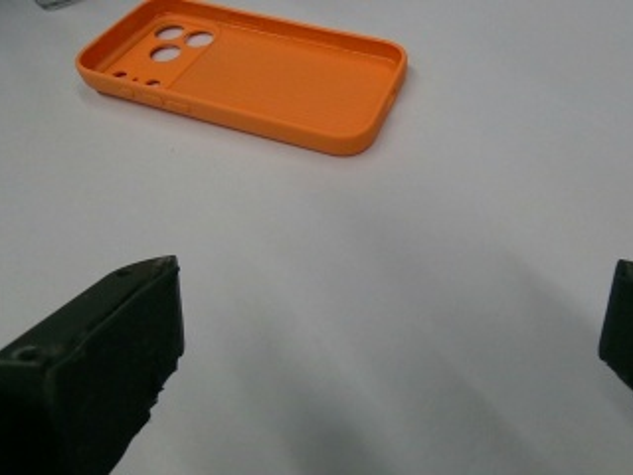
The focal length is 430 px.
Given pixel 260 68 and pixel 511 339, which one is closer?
pixel 511 339

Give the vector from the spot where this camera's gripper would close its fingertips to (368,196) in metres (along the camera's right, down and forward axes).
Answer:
(0.004, -0.023, 0.059)

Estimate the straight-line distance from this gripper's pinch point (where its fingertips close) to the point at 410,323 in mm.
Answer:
37

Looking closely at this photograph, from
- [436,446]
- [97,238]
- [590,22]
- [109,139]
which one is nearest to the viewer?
[436,446]

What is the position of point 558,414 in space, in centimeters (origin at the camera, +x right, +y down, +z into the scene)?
(7.0, 5.1, 11.8)

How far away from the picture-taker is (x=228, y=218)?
0.561 feet

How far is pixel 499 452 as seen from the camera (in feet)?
0.376

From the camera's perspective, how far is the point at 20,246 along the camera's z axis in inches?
6.83

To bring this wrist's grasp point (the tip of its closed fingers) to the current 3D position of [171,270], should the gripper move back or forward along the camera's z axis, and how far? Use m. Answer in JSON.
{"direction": "back", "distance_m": 0.023}

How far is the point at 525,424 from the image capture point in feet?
0.386

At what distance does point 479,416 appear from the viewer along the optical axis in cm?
12.0

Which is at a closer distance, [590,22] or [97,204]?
[97,204]

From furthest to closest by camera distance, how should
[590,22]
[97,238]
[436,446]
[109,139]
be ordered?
[590,22] > [109,139] > [97,238] > [436,446]

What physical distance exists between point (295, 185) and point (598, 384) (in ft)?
0.413

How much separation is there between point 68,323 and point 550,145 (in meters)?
0.184

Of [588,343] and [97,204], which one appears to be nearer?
[588,343]

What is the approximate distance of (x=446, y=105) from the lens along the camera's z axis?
0.197m

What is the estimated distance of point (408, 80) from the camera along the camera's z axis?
0.210 m

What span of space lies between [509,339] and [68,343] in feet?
0.393

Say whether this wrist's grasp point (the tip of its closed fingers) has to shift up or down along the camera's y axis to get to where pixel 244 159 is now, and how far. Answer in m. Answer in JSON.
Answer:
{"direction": "up", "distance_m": 0.040}

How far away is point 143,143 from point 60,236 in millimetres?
54

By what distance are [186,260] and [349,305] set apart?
6.3 centimetres

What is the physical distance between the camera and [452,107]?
196mm

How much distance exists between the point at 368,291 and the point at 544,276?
61 millimetres

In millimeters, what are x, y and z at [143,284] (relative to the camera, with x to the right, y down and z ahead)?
(-31, 8, 80)

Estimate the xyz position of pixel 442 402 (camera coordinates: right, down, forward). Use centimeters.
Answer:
(3.7, 4.9, 12.4)

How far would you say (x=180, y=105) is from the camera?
0.201 meters
